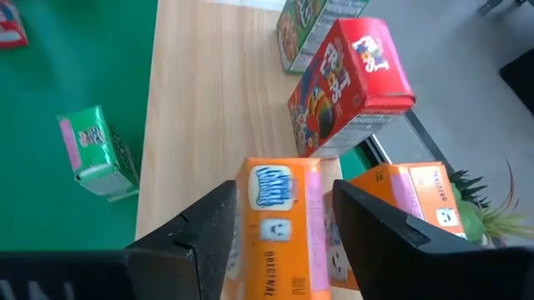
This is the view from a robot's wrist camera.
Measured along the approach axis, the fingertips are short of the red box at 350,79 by 3.7 inches.
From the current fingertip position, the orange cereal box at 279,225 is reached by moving 0.2 inches to the left, 0.8 inches down and 0.3 inches forward.
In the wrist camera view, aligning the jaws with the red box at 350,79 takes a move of 1.9 inches to the right and 1.4 inches up.
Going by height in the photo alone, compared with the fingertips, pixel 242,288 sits lower.
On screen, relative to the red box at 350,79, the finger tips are lower.
